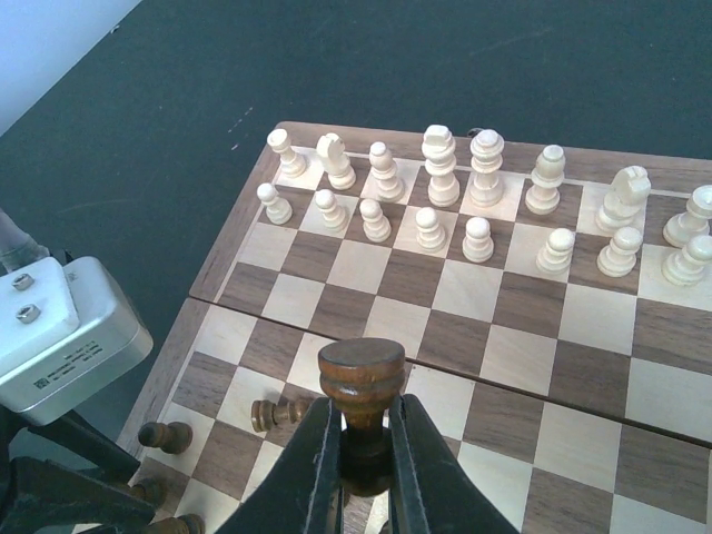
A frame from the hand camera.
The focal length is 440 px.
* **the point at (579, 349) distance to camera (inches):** 7.8
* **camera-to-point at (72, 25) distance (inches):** 20.5
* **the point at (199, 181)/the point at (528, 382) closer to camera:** point at (528, 382)
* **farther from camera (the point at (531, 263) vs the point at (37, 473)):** point at (531, 263)
